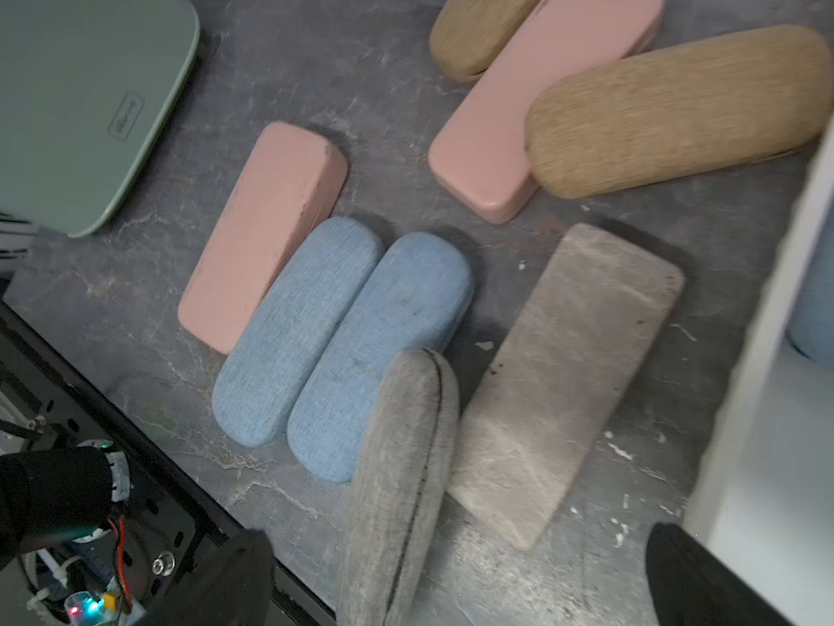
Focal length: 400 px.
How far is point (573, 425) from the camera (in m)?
0.204
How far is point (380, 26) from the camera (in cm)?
32.9
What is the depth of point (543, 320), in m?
0.218
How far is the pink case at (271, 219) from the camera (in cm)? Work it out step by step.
True size: about 16.1 cm
Edges: (208, 344), (316, 133)
Apparent size = sqrt((316 - 208)^2 + (344 - 133)^2) = 237 px
Distance = focal length * true size / apparent size = 400 * 16.1 / 237 = 27.2 cm
